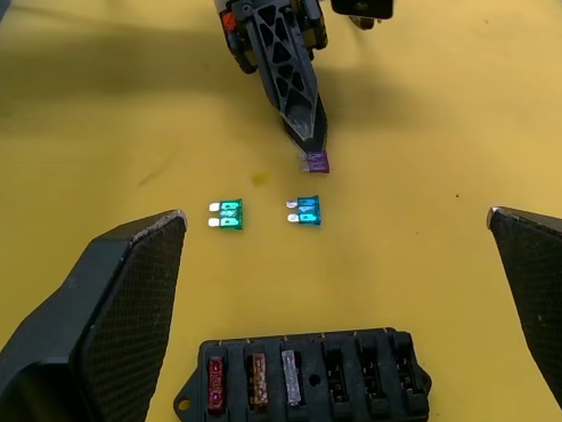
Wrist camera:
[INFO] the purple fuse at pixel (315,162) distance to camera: 27.2 centimetres
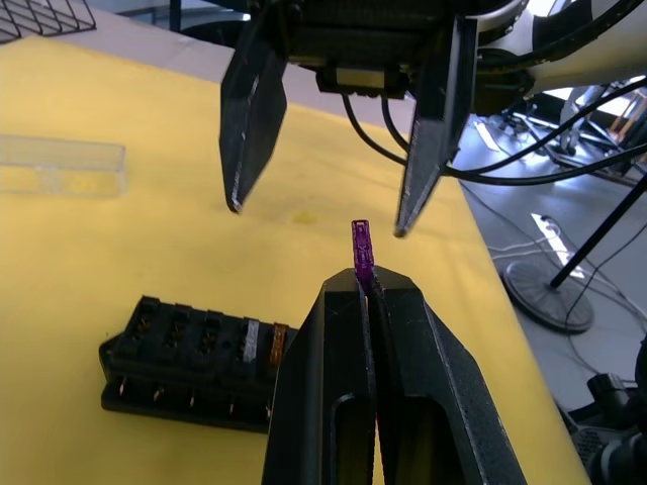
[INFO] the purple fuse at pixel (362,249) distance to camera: 9.5 centimetres
